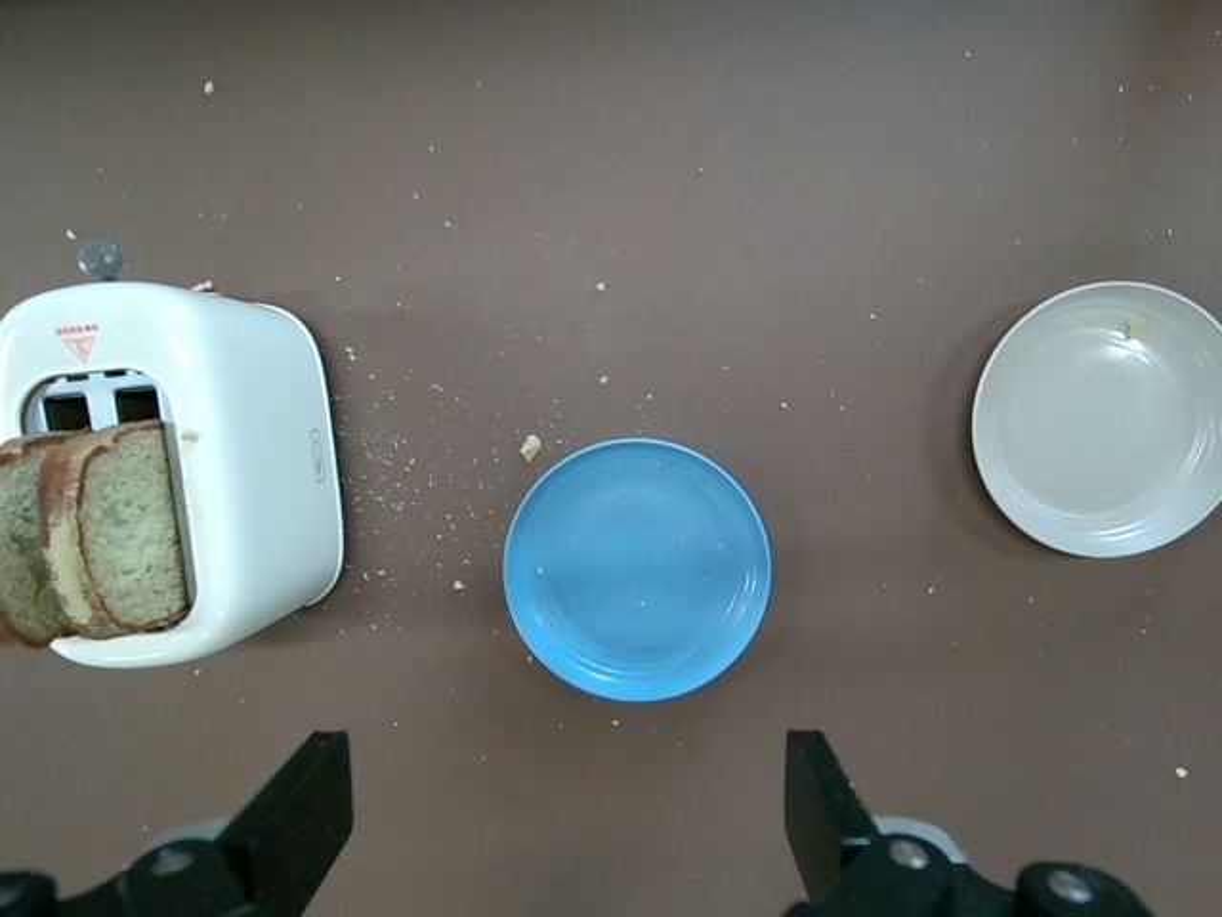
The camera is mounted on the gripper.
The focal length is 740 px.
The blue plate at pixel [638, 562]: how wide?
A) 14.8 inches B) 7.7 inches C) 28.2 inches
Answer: B
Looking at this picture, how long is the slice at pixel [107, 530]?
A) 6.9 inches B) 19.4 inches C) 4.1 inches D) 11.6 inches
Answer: C
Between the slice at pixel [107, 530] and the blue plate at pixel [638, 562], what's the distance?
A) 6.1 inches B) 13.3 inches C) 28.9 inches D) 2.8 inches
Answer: B
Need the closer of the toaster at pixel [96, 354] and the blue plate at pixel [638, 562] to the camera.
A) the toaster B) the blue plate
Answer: A
